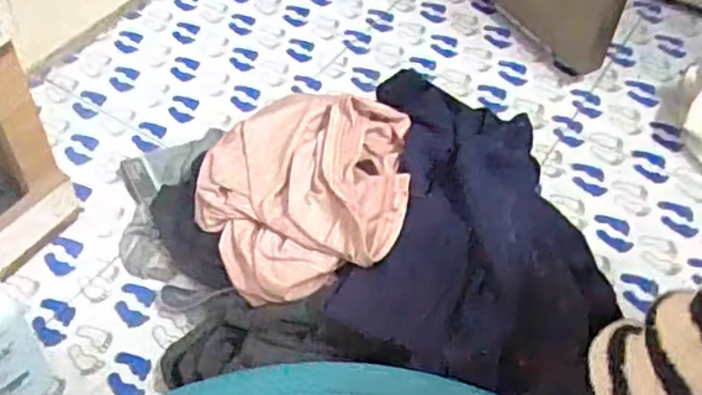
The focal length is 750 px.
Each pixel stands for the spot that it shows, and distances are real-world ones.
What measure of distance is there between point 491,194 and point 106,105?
503 mm

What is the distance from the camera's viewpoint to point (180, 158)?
0.800 m

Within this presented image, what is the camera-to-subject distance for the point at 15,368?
1.956 feet

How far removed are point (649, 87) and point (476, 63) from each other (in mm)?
216

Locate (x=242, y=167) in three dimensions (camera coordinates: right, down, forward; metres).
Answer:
(-0.099, -0.028, 0.675)

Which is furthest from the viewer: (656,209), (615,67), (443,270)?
(615,67)

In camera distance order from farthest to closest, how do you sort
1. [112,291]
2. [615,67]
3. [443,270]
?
[615,67], [112,291], [443,270]

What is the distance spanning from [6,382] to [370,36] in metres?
0.646

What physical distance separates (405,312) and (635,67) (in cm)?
59.2

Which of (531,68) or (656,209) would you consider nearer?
(656,209)

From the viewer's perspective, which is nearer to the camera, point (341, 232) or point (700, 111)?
point (341, 232)

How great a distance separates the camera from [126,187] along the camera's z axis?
80.2 centimetres

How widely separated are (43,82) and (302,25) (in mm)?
349

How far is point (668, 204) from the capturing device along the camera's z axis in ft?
2.752

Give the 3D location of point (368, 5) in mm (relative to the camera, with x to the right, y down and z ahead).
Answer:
(24, -271, 1059)

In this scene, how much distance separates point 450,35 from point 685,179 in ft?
1.158

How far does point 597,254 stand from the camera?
79.0cm

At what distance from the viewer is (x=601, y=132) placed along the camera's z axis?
912 mm

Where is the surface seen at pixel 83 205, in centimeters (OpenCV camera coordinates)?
(-28.7, 0.9, 78.6)

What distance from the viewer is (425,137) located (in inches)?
28.18

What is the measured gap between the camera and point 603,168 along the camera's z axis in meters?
0.874

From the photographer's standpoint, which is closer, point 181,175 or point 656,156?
point 181,175

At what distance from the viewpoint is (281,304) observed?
23.74 inches
